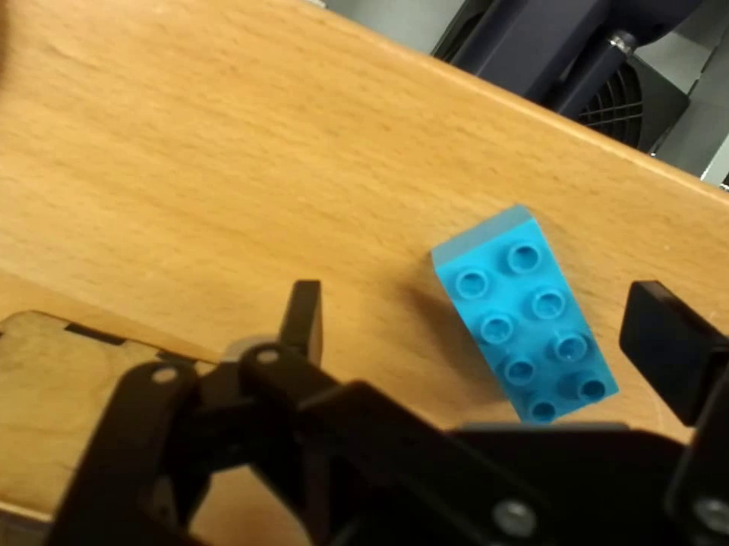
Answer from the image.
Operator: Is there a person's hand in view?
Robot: No, no hand is visible.
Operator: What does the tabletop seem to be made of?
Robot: It seems to be made of light brown wood or a wood-look laminate.
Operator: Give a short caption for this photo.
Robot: Gripper reaching toward a blue toy brick
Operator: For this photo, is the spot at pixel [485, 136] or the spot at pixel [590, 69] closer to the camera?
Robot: The spot at pixel [485, 136].
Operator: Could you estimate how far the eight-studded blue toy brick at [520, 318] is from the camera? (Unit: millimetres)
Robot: 163 mm.
